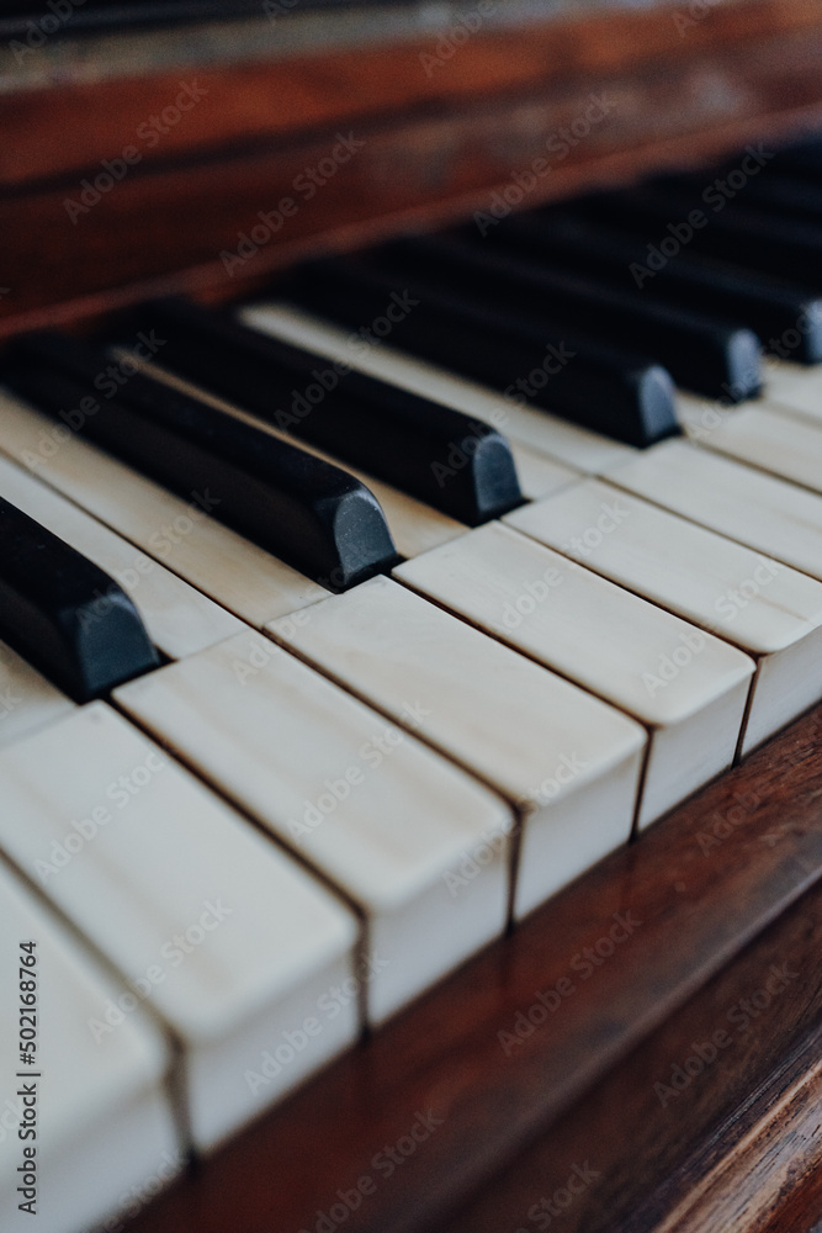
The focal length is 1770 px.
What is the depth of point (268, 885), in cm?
20.3
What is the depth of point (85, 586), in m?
0.23
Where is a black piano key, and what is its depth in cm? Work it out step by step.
Position in the image: (502, 350)
Edge pixels: (295, 276), (675, 417)
Span in pixels = sqrt((675 - 295)**2 + (417 - 276)**2) = 405 px
Real span ~ 6.9 cm
Distance from the camera = focal length * real span / span in pixels = 1770 * 6.9 / 405 = 30.2 cm
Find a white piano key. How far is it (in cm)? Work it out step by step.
Position in the image: (341, 802)
Edge pixels: (183, 661), (489, 938)
Span in pixels = sqrt((489 - 183)**2 + (938 - 661)**2) = 413 px
Real span ~ 5.0 cm
Distance from the camera = focal length * real span / span in pixels = 1770 * 5.0 / 413 = 21.4 cm
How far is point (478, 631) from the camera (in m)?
0.24
